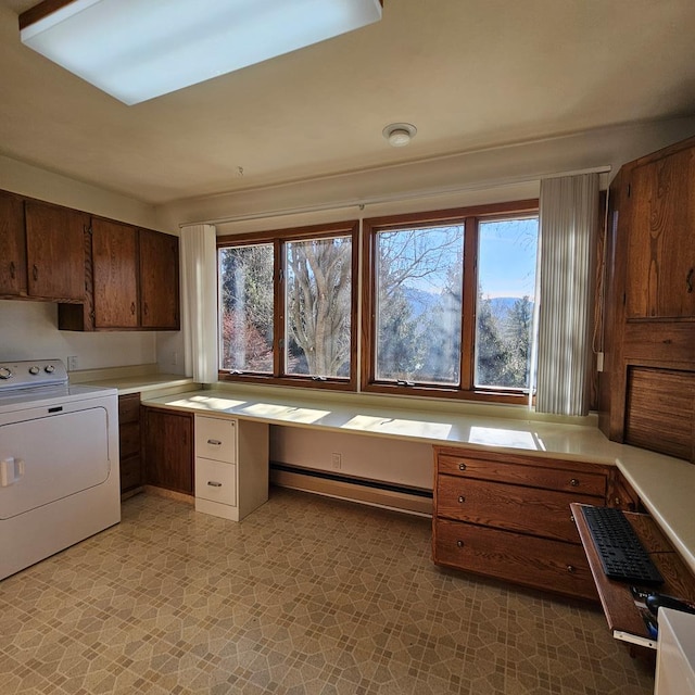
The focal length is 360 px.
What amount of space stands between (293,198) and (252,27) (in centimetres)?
174

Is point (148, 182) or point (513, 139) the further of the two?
point (148, 182)

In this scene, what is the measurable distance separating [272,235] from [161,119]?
125 centimetres

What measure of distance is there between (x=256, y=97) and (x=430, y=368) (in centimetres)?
199

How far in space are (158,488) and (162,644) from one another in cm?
162

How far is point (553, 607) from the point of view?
72.9 inches

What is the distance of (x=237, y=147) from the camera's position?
2398 millimetres

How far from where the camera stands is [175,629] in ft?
5.57

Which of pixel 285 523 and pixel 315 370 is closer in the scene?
pixel 285 523

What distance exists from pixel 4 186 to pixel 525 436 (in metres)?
3.85

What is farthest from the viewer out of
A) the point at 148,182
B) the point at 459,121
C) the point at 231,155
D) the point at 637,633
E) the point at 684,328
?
the point at 148,182

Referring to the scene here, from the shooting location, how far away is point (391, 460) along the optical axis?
2.76 m

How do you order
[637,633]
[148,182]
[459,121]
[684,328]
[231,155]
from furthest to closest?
[148,182] > [231,155] > [459,121] > [684,328] > [637,633]

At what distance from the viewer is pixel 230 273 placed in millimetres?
3496

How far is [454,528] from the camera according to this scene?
2.02m

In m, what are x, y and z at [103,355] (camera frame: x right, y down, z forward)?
(-2.21, 0.07, 3.31)

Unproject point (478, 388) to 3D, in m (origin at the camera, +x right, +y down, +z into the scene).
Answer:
(0.92, 0.29, 2.58)

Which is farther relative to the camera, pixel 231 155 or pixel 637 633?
pixel 231 155

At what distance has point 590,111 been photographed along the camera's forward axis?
195cm

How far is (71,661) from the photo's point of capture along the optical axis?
1.53 meters

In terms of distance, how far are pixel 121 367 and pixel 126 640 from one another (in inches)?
95.6

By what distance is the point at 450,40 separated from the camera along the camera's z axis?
4.83 feet

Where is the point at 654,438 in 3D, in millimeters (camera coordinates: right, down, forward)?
(1473, 435, 1752)
